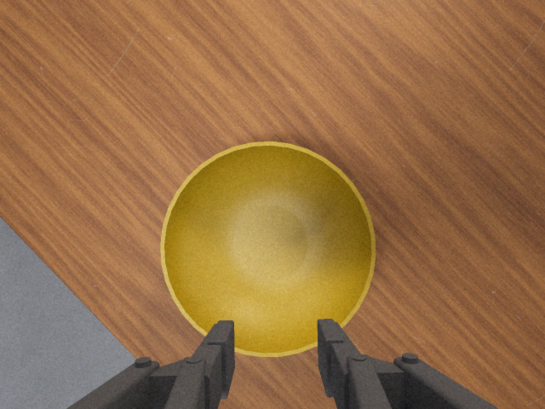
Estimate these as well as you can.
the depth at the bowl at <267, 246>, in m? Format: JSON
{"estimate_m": 0.311}
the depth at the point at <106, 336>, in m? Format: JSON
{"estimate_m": 1.036}
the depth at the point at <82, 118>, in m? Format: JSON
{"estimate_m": 0.322}
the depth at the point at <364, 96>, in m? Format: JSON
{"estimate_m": 0.309}
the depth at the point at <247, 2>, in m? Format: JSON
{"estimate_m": 0.314}
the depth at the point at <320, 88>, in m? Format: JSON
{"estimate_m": 0.311}
